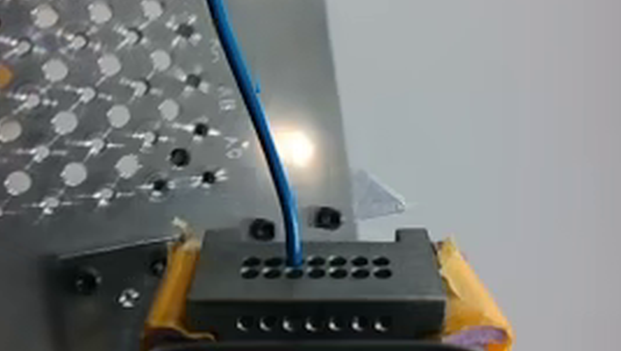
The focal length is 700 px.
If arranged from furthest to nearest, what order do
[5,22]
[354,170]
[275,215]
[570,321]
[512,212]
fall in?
[570,321] → [512,212] → [354,170] → [275,215] → [5,22]

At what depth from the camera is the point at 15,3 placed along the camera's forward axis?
257mm

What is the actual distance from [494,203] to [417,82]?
7.5 centimetres

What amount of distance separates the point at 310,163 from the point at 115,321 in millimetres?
101

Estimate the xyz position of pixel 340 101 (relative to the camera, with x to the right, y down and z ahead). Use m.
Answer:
(0.014, -0.034, 0.323)

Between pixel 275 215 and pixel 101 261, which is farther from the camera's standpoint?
pixel 275 215

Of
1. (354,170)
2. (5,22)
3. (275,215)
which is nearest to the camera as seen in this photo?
(5,22)

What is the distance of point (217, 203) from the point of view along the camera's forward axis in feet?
0.94

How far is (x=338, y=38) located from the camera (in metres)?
0.32

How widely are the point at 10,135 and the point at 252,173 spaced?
93mm

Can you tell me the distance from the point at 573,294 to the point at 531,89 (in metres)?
0.12

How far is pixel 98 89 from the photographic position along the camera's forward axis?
0.880ft

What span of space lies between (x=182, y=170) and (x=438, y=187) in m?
0.13

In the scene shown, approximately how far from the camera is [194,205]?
282 millimetres

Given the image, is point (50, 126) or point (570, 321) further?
point (570, 321)

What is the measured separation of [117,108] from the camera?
270 millimetres

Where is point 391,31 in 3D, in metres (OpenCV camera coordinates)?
(0.038, -0.068, 0.328)

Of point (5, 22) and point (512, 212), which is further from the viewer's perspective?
point (512, 212)

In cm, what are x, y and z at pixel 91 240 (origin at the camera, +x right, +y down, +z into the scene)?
(-8.4, 2.5, 27.0)

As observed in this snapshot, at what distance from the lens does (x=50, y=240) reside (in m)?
0.27

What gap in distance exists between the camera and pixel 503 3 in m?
0.34

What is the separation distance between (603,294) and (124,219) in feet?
0.88

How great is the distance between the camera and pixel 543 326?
379mm
